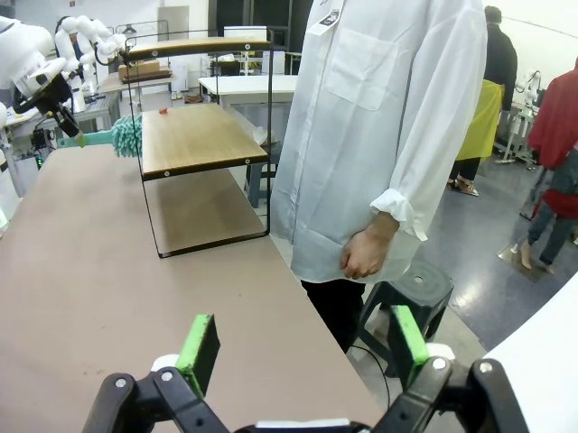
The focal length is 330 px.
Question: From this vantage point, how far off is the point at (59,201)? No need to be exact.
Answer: 67 cm

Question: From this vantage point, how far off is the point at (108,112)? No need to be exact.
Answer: 206 cm

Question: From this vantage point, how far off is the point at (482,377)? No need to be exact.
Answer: 8 cm

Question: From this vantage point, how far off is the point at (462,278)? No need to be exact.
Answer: 175 cm

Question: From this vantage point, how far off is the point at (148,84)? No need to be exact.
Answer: 205 cm

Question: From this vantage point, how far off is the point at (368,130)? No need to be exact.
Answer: 56 cm

